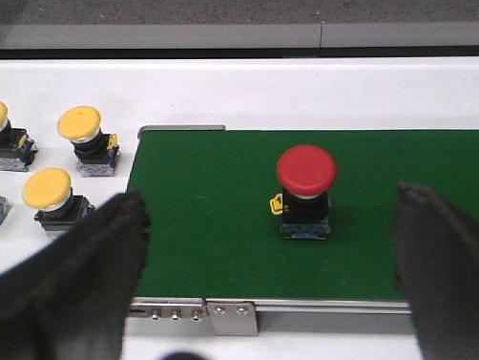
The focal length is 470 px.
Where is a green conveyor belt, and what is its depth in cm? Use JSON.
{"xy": [208, 183], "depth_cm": 38.6}
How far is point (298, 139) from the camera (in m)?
0.410
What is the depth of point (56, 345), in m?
0.074
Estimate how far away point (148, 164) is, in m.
0.400
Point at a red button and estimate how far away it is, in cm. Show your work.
Position in the image: (306, 167)
Edge pixels: (278, 170), (336, 170)
Apparent size = 336 - 278 = 58 px
Real size: about 3.8 cm
Distance = focal length * real size / apparent size = 470 * 3.8 / 58 = 30.8 cm
